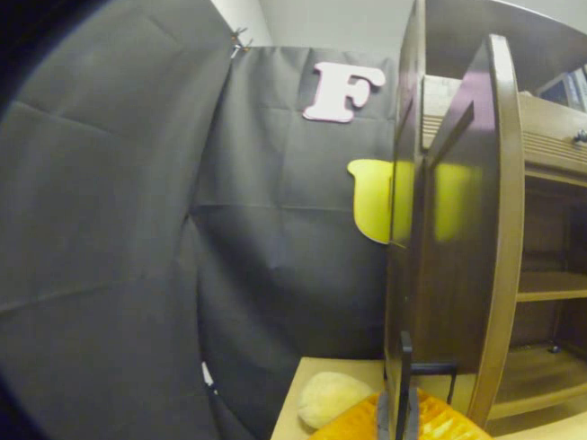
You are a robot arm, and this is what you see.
Tell me how far into the scene the point at x=263, y=164 sits, measured from the camera. (Unit: cm) Return JSON.
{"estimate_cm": 81.0}

Which is the closer of the two, the point at x=280, y=363 or the point at x=282, y=66? Return JSON.
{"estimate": "point at x=280, y=363"}

What distance is there between the point at x=363, y=222 and the point at x=280, y=363 in cm? Return JSON.
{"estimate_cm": 50.7}

Judging from the image, how far is the point at x=282, y=66 from the point at x=285, y=282 in cm? Return JSON.
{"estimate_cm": 78.0}

Quick one: depth of the point at x=285, y=282 in cm? Return JSON.
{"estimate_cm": 74.9}

Check if the point at x=363, y=222 is closer to camera than the point at x=253, y=102. Return JSON.
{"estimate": true}

What's the distance to the point at x=371, y=100 from the camera position in cm? Return JSON.
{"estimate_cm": 75.7}

